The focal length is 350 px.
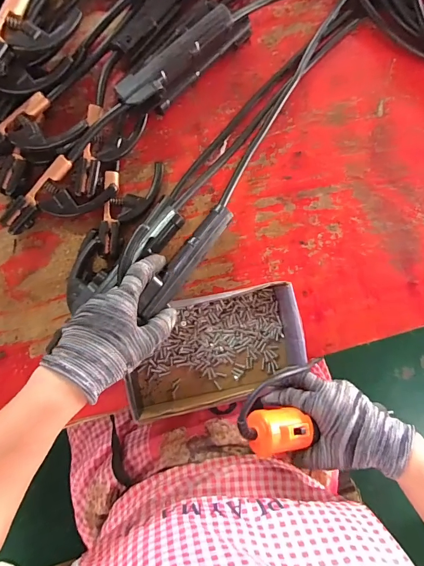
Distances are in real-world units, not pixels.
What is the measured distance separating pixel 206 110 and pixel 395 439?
0.428 m

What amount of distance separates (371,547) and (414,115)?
1.645ft

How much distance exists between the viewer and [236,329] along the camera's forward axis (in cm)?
43.6

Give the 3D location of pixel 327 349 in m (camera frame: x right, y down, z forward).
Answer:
(0.151, 0.087, 0.460)

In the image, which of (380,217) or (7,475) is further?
(380,217)

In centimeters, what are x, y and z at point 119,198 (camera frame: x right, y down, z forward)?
(-10.9, -9.9, 41.6)

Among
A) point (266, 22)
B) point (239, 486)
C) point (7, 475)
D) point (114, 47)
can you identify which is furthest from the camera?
point (266, 22)

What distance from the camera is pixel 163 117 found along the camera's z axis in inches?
17.17

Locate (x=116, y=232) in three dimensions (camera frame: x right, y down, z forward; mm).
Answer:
(-111, -59, 411)

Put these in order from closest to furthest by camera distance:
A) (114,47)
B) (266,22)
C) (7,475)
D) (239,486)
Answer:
(7,475), (239,486), (114,47), (266,22)

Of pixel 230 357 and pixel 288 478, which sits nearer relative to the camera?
pixel 288 478

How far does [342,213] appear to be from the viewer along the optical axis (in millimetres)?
468

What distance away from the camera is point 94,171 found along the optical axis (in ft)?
1.311

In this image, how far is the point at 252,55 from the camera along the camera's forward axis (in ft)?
1.491

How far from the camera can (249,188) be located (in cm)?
44.9

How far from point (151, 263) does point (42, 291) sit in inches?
6.32

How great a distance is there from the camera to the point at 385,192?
474 mm

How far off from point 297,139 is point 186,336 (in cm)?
29.0

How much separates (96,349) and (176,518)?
155 millimetres

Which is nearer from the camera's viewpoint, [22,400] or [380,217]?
[22,400]

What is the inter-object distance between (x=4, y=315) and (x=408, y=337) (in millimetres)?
1221

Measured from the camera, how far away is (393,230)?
47.4 centimetres

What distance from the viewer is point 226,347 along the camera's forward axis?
43.5 centimetres
